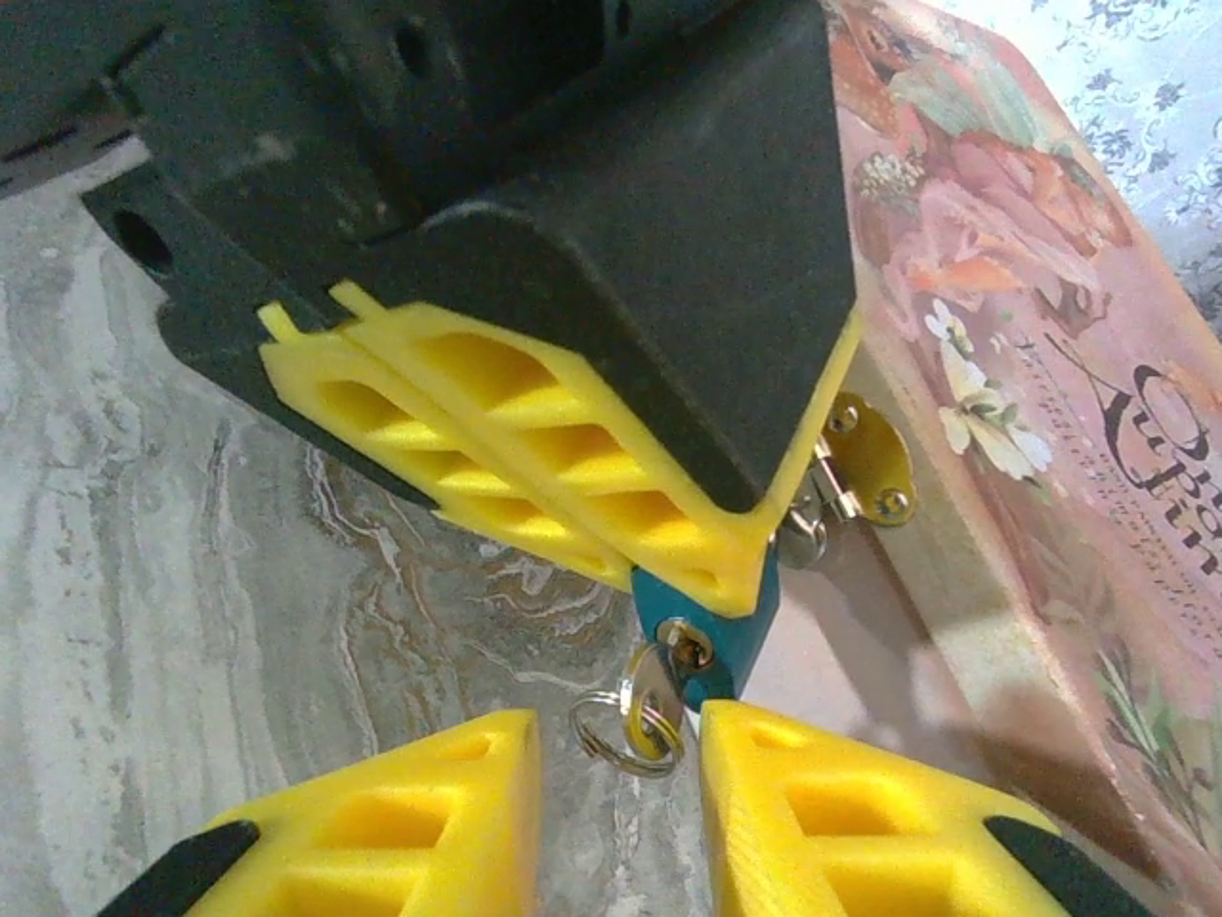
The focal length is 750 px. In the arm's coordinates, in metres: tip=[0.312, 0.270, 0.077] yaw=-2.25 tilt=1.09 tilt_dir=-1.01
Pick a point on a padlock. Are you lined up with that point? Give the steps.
Padlock: at (718, 621)
Going straight down, the gripper lands at: (622, 741)
Offset right in the picture ≈ 0.009 m
Offset up in the picture ≈ 0.015 m
Picture right, in the arm's axes = (cos(yaw), sin(yaw)) = (cos(-2.25), sin(-2.25)) = (-0.628, -0.778)
Picture up, in the arm's axes = (-sin(yaw), cos(yaw)) = (0.778, -0.628)
Move = offset right × picture right + offset up × picture up = 0.009 × (-0.628, -0.778) + 0.015 × (0.778, -0.628) = (0.006, -0.016) m
Goal = tip + move = (0.312, 0.270) + (0.006, -0.016) = (0.318, 0.254) m
Length of the move = √(0.006² + (-0.016)²) = 0.017 m
Lined up (within 0.02 m)? 0.017 < 0.02, so yes
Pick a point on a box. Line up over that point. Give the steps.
Box: at (1032, 383)
Going straight down, the gripper lands at: (622, 741)
Offset right in the picture ≈ 0.078 m
Offset up in the picture ≈ 0.068 m
Picture right, in the arm's axes = (cos(yaw), sin(yaw)) = (cos(-2.25), sin(-2.25)) = (-0.628, -0.778)
Picture up, in the arm's axes = (-sin(yaw), cos(yaw)) = (0.778, -0.628)
Move = offset right × picture right + offset up × picture up = 0.078 × (-0.628, -0.778) + 0.068 × (0.778, -0.628) = (0.004, -0.103) m
Goal = tip + move = (0.312, 0.270) + (0.004, -0.103) = (0.316, 0.167) m
Length of the move = √(0.004² + (-0.103)²) = 0.103 m
Lined up before moving (within 0.02 m)? 0.103 ≥ 0.02, so no
